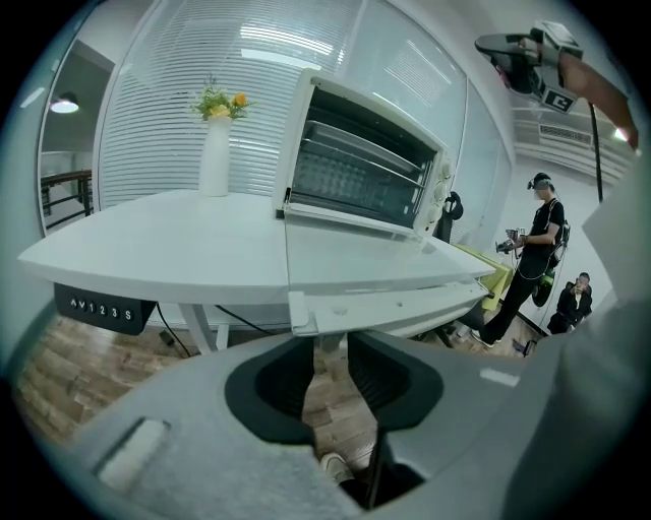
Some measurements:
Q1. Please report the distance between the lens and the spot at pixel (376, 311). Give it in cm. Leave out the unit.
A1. 10.6

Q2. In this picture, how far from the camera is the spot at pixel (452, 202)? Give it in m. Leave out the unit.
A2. 0.929

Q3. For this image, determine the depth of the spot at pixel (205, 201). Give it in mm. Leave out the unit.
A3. 313

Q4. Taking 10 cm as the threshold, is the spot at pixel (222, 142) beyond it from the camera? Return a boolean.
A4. True

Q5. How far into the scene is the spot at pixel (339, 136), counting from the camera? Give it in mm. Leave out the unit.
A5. 253

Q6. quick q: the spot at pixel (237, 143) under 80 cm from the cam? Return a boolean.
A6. True

